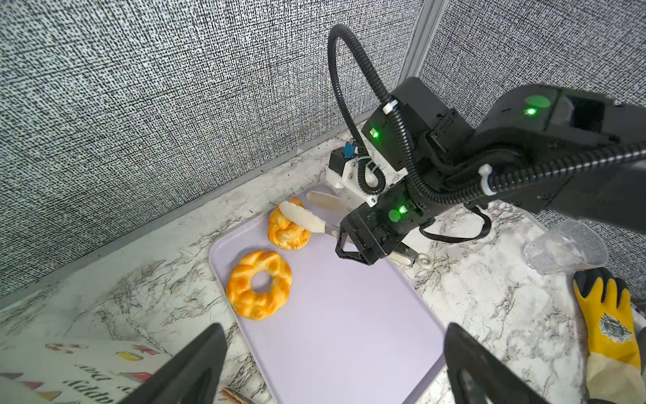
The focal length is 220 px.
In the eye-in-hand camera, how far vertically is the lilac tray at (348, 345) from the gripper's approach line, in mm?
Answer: 257 down
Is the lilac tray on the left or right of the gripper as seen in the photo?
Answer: right
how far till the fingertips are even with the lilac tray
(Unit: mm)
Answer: 166
